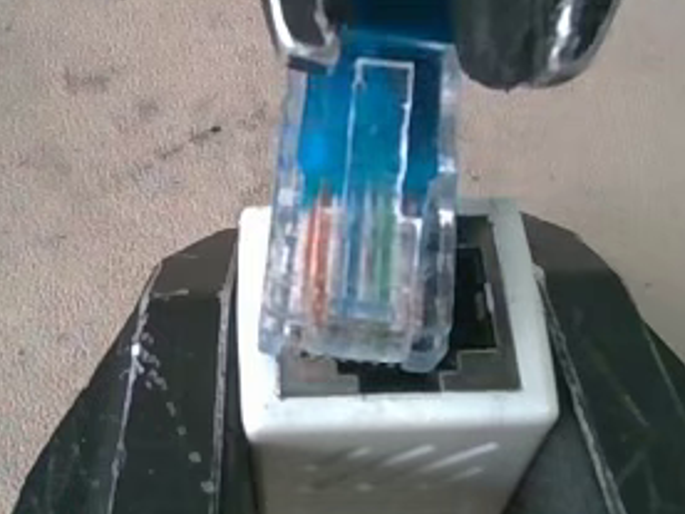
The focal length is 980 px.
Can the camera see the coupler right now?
Yes
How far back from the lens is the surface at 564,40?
About 6.2 centimetres
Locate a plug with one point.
366,232
